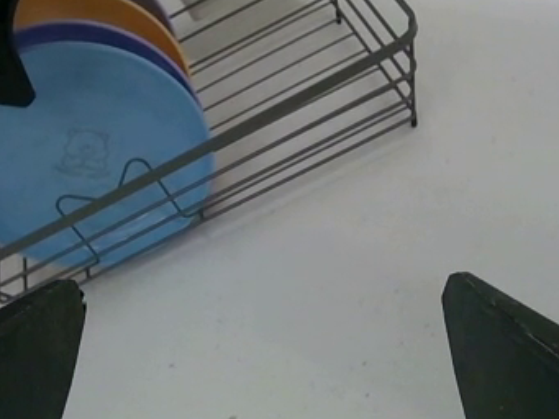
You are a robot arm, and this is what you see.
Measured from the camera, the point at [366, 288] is 0.46 m away.
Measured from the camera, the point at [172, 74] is 0.47 m away.
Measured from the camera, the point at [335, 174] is 0.53 m away.
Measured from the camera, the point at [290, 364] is 0.45 m away.
